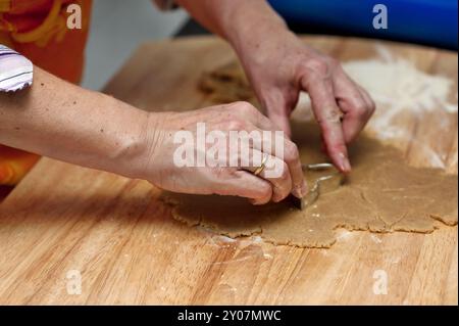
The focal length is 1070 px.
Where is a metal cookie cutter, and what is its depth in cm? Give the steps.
Pixel: (320, 184)
Edge pixels: (297, 206), (335, 168)
Apparent span = √((335 − 297)² + (206 − 168)²) = 54 px
Physical span ≈ 4.2 cm
Distance from the camera = focal length × physical span / apparent span = 1070 × 4.2 / 54 = 83.2 cm
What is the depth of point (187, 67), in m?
1.04
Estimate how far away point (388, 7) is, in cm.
106.3
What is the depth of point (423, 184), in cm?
83.3
